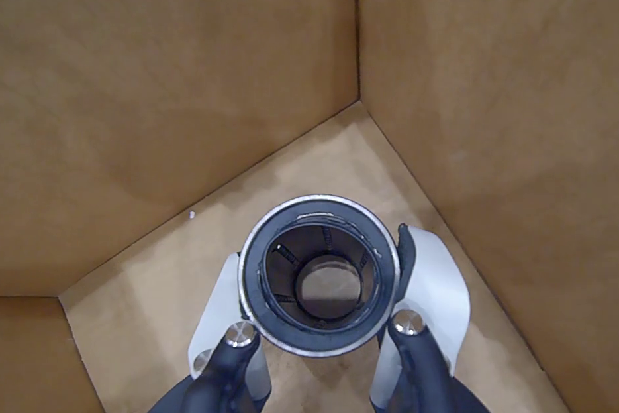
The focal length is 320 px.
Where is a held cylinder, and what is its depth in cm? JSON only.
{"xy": [318, 229], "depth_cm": 10.5}
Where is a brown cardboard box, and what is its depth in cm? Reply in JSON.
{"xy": [516, 115], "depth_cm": 7.7}
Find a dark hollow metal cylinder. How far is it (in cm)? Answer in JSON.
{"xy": [269, 321], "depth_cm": 9.7}
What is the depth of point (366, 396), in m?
0.158
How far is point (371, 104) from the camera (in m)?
0.167
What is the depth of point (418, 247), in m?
0.104
